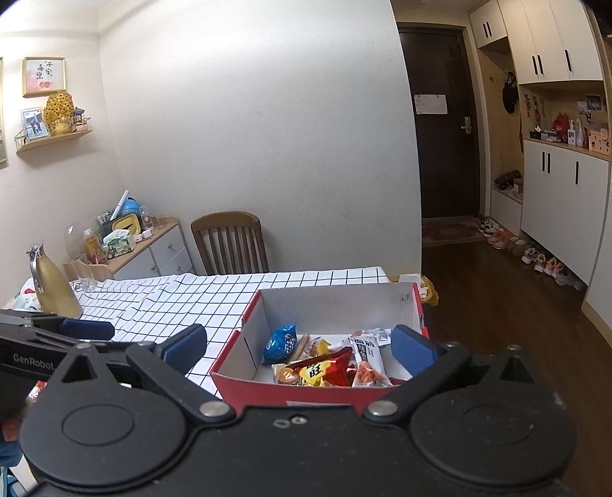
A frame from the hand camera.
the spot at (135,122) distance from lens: 51in.
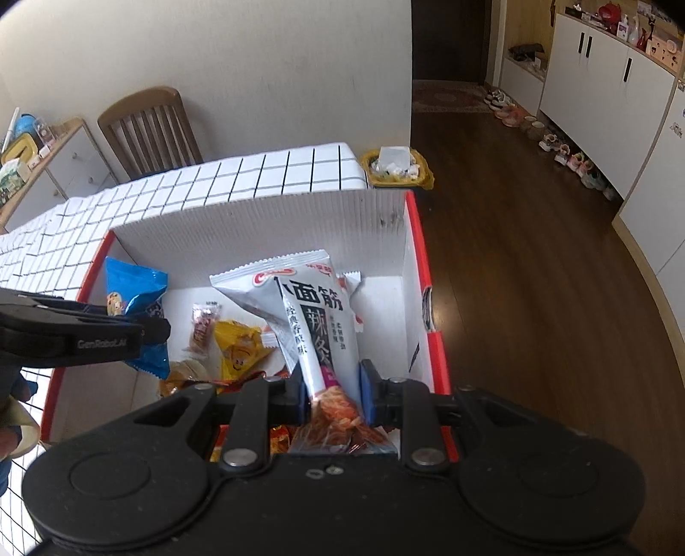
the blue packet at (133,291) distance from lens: 8in.
